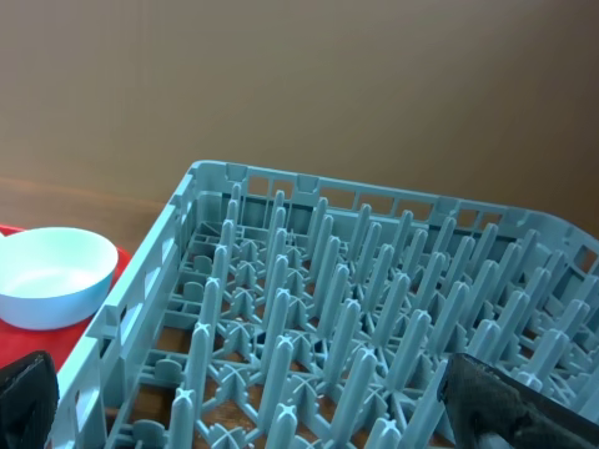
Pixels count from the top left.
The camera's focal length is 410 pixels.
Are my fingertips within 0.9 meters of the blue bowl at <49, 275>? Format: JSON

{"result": true}

